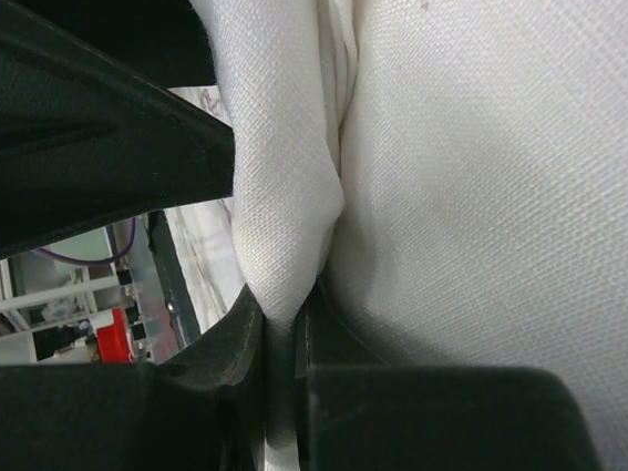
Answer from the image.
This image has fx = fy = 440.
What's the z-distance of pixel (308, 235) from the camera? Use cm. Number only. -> 10.5
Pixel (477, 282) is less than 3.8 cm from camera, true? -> no
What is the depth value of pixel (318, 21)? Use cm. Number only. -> 9.7
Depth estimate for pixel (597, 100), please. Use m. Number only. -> 0.061
